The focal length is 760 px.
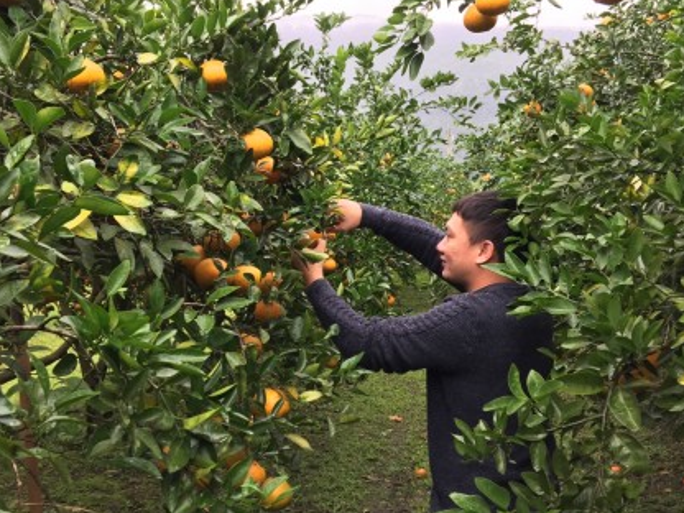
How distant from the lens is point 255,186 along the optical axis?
2.37 meters

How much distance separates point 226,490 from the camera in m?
1.52

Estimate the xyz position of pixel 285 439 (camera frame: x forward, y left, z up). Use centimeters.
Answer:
(220, 17, -53)

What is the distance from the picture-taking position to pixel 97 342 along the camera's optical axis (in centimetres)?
135

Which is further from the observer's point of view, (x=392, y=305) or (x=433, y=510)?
(x=392, y=305)

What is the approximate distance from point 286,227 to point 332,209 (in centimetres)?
16

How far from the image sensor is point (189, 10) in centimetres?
223

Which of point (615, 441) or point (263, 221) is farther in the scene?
point (263, 221)

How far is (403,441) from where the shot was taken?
4994 millimetres

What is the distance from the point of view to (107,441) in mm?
1394

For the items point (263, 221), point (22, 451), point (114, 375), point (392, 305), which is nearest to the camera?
point (22, 451)

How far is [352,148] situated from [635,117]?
2.49 meters

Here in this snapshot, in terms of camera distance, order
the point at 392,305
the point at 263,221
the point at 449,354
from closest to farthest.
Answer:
the point at 449,354, the point at 263,221, the point at 392,305

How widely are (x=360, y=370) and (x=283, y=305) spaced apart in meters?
0.39

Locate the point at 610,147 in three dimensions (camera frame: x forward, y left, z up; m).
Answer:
(2.06, -0.71, 0.29)

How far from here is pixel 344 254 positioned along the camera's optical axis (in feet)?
13.7

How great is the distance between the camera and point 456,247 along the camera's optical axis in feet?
7.19

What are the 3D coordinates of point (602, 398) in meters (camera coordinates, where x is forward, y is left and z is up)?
(1.68, -0.56, -0.31)

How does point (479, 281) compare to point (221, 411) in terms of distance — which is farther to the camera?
point (479, 281)

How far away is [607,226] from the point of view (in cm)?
181

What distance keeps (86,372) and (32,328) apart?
0.74 m

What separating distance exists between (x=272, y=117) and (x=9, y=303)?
3.82 feet

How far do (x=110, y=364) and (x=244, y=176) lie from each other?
1.00 metres
